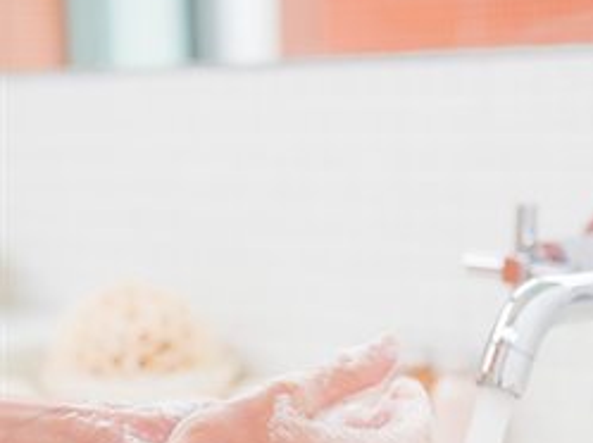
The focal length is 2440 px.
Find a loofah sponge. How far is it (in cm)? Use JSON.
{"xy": [134, 344], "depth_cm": 174.1}
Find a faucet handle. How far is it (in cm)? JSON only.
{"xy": [515, 258], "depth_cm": 144.9}
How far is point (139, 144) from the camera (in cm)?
196.6
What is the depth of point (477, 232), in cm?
168.5
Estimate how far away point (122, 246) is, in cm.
199.6
